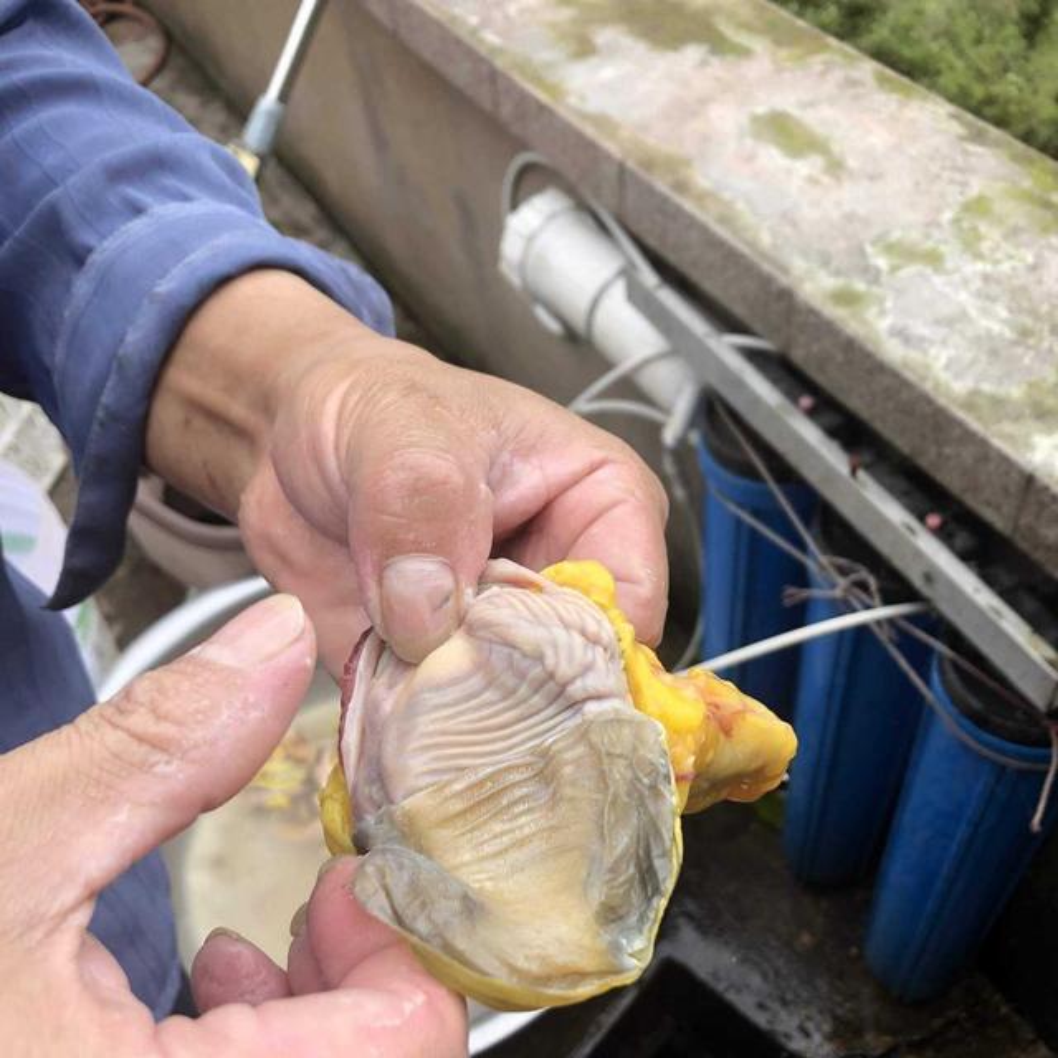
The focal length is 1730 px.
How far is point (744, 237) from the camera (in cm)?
55.6
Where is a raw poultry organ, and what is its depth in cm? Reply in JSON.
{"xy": [536, 786], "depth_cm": 37.8}
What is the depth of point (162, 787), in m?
0.336
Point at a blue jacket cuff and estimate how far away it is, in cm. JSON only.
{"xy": [139, 343], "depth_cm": 45.7}
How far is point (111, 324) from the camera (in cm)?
45.8
